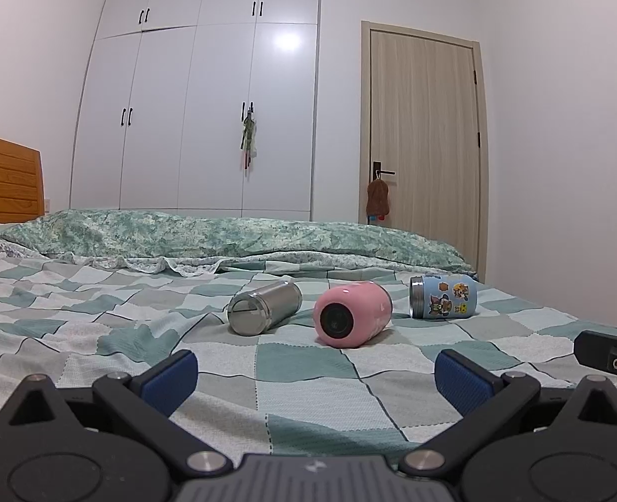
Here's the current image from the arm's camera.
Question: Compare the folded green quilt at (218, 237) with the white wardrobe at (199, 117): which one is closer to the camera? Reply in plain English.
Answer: Pretty sure it's the folded green quilt.

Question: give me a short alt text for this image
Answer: Robot gripper in front of silver, pink and blue containers lying on a bed.

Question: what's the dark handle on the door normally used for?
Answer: It's used to open and close the door.

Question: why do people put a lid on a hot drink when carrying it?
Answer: A lid helps prevent spills and keeps the drink hot for longer.

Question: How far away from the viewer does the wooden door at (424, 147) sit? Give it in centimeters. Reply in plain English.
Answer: Depth: 235 centimetres.

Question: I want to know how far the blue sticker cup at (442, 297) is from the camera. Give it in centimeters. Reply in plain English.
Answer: 60 centimetres from the camera.

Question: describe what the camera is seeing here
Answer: A gripper faces three drink containers lying on a checked bed cover, with a tall wardrobe and a closed door behind.

